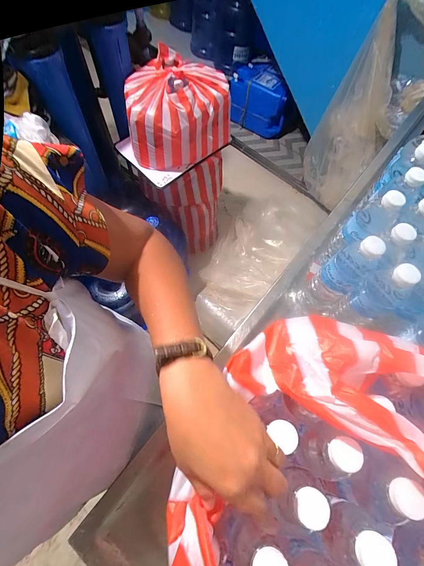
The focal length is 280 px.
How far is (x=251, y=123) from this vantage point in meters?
2.202

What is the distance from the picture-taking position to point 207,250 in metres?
1.551

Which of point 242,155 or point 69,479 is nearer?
point 69,479

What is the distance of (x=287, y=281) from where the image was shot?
601mm

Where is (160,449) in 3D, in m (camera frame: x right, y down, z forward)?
(-0.083, 0.267, 0.449)

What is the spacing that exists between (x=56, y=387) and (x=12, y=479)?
6.9cm

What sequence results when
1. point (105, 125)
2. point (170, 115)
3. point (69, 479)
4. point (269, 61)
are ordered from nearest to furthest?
point (69, 479), point (170, 115), point (105, 125), point (269, 61)

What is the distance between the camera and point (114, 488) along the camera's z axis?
0.427 m

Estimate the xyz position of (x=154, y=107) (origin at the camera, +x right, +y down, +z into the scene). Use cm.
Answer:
(-18.9, -57.4, 91.2)

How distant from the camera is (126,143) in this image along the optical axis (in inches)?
41.89

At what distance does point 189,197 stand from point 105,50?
1.831 ft

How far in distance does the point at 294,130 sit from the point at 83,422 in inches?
92.95

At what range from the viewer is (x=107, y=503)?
1.373 ft

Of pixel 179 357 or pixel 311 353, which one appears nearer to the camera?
pixel 179 357

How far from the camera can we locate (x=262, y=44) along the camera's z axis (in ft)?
6.378

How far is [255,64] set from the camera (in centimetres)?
213.9

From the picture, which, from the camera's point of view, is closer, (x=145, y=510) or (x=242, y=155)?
(x=145, y=510)

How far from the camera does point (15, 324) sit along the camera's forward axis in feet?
0.674

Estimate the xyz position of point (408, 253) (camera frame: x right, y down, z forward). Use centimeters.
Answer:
(31.0, -4.7, 44.1)

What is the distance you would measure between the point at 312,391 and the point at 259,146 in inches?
88.23

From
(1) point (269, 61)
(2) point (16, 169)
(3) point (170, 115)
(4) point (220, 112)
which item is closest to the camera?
(2) point (16, 169)

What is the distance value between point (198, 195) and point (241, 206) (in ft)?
1.024

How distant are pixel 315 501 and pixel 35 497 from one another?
0.249 meters
